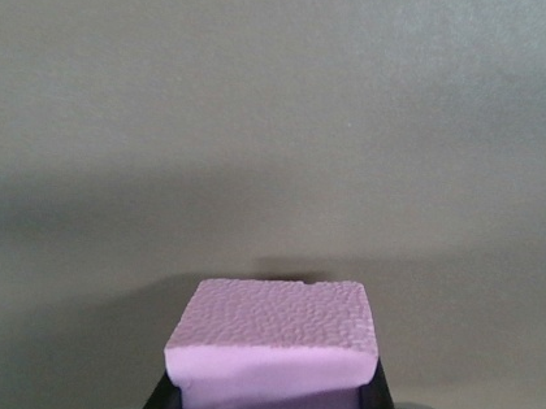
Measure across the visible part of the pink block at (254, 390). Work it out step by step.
Physical span: about 4.8 cm
Opposite edges: (182, 390), (356, 390)
Span in pixels = 356 - 182 = 174 px
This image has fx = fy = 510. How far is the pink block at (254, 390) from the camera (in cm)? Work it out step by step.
Depth = focal length * physical span / span in pixels = 510 * 4.8 / 174 = 14.1 cm
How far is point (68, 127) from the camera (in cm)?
21.0
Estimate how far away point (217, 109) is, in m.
0.211
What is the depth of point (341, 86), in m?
0.210
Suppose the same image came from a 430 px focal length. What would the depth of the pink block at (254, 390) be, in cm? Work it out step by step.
Depth = focal length * physical span / span in pixels = 430 * 4.8 / 174 = 11.9 cm
